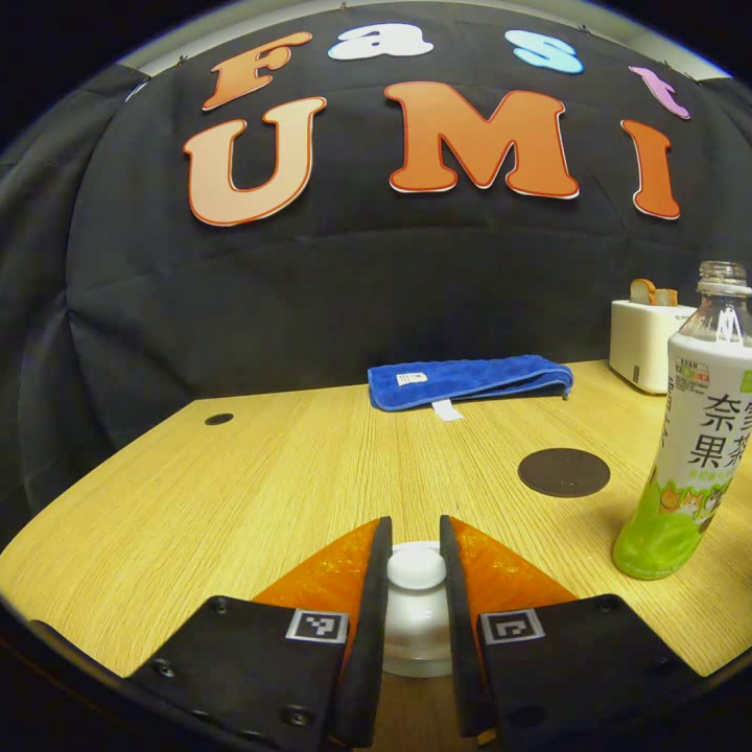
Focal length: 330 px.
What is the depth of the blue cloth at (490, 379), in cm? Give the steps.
Physical span ≈ 35.3 cm
Opposite edges: (370, 389), (571, 373)
Span in the image = √((571 - 370)² + (389 - 373)²) = 202 px
Distance from the camera = focal length × physical span / span in the image = 330 × 35.3 / 202 = 57.7 cm
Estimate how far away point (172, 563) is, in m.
0.19
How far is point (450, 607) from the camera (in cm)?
8.2
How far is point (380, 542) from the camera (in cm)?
12.1
